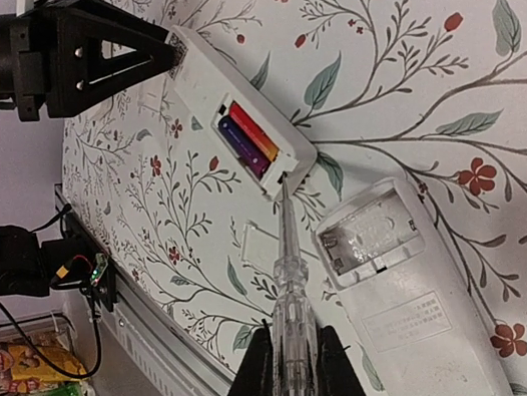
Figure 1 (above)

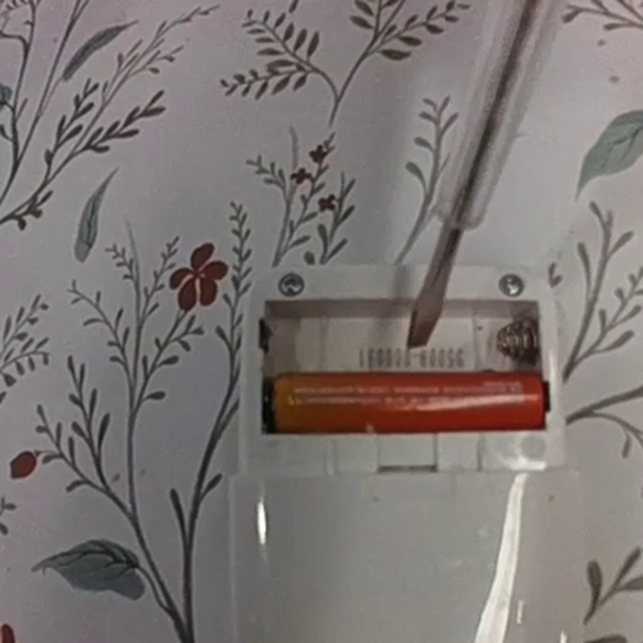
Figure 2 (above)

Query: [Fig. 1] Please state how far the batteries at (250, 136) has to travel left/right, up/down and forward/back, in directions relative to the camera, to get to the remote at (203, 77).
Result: 3.2 centimeters to the left; 3.8 centimeters up; 2.2 centimeters forward
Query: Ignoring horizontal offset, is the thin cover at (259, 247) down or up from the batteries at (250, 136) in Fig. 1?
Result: down
